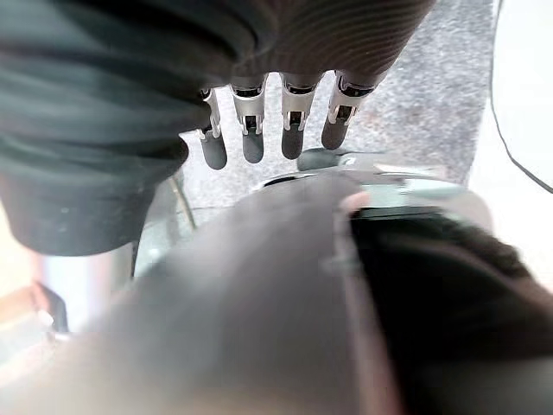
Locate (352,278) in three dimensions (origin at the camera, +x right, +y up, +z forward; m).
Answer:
(0.023, -0.015, 0.072)

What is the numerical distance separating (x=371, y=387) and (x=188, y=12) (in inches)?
2.84

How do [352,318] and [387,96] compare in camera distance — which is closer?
[352,318]

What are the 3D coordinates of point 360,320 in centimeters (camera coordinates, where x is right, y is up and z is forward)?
(2.4, -2.4, 6.7)

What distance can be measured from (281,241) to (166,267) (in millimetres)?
36

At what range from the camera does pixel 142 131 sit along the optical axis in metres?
0.044

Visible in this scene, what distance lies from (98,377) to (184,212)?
73.1 cm

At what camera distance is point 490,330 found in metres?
0.073

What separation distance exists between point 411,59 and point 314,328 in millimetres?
635

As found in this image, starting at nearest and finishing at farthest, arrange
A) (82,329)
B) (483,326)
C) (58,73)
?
(58,73) < (82,329) < (483,326)

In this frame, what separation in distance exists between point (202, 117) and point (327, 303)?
0.055 meters

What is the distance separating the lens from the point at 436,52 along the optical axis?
513mm

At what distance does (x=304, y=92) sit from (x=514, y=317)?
0.110 metres

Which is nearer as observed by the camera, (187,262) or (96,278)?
(96,278)

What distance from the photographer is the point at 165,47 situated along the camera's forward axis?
0.040 metres

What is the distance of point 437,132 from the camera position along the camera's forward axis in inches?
21.11

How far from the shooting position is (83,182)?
0.042 meters

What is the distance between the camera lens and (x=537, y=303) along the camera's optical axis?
88 millimetres

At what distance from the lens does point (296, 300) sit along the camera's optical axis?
0.233 ft

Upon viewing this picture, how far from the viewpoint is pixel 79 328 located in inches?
2.15

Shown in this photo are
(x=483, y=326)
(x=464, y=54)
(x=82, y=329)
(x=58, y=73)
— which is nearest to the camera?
(x=58, y=73)

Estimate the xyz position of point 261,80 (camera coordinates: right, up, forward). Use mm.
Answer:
(-1, 56, 110)
